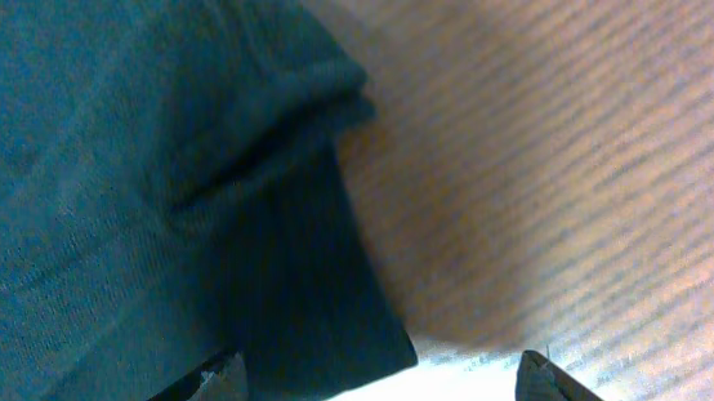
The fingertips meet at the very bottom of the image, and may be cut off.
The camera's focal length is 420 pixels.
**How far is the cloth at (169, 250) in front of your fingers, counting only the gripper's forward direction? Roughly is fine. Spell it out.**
three centimetres

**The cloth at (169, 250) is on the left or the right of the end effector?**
left

